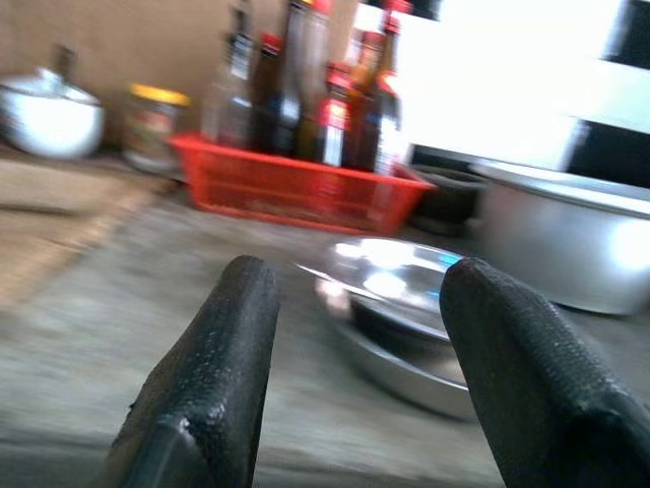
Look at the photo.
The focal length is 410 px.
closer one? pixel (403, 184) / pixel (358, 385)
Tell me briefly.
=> Looks like pixel (358, 385).
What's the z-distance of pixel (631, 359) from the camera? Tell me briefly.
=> Roughly 341 millimeters from the viewpoint.
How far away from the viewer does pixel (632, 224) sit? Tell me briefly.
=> Maybe 364 millimeters.
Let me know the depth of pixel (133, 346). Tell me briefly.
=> It's 235 millimeters away.
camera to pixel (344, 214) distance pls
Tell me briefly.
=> Looks like 508 millimeters.
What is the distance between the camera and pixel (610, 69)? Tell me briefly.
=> 695 millimeters from the camera.
